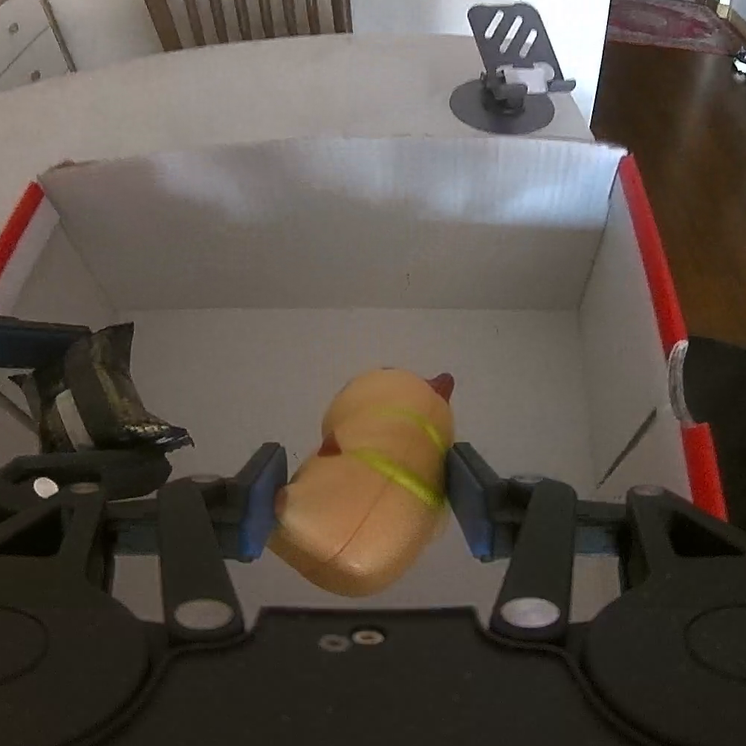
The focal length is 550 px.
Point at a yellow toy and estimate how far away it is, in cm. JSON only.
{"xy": [362, 507], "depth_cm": 12.2}
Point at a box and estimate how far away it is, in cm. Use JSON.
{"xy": [271, 272], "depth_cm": 28.2}
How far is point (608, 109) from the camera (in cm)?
161.7
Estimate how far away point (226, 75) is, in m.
0.472
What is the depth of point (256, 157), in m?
0.225
